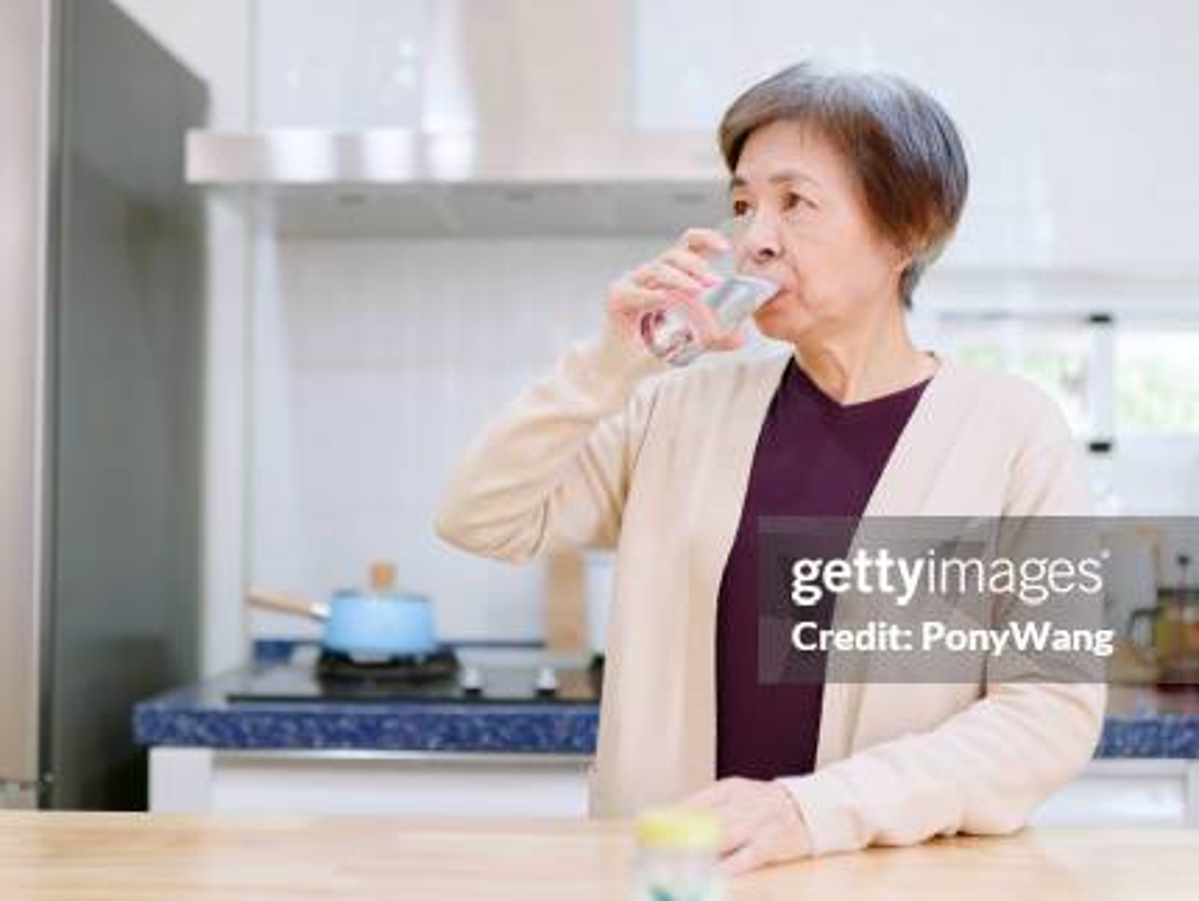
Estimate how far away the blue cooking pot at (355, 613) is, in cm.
223.4
